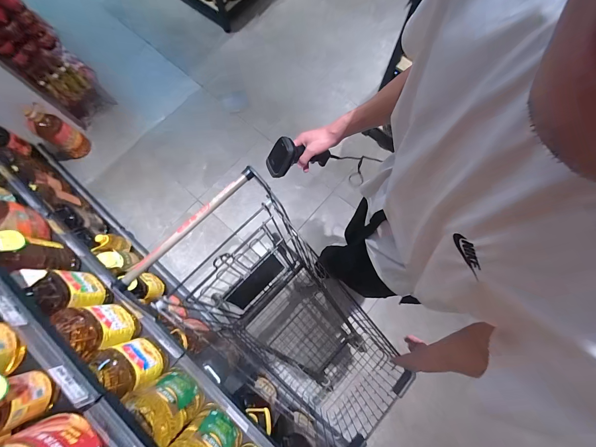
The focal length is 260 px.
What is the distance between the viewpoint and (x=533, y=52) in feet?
0.571

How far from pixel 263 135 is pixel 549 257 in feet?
5.634

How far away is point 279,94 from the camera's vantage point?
179.0cm

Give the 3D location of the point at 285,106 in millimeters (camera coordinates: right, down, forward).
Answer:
(-87, -804, 1784)

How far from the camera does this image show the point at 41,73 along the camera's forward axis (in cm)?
134.9

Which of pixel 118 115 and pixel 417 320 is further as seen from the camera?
pixel 118 115

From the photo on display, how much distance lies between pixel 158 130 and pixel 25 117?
0.635m

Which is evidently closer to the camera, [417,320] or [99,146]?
[417,320]

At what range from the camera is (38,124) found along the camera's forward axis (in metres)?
1.363

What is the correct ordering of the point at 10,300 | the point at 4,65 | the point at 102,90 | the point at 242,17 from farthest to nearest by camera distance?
1. the point at 242,17
2. the point at 102,90
3. the point at 4,65
4. the point at 10,300

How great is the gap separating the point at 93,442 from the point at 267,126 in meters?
1.673

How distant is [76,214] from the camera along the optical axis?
1207 mm

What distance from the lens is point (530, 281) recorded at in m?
0.200

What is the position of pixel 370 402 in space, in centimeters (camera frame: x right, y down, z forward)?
(22.1, 54.7, 79.2)

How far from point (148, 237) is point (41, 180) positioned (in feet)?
1.685

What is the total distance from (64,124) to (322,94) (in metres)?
1.543

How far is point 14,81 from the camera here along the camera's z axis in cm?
123.0

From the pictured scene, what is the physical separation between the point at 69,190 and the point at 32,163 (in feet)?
0.703

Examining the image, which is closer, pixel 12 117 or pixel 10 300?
pixel 10 300

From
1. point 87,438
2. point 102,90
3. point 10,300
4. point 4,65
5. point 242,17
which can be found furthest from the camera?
point 242,17

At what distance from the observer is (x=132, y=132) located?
1.742m

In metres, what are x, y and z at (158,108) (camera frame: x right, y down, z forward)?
(-0.928, -0.767, 1.720)

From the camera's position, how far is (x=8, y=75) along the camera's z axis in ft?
3.960
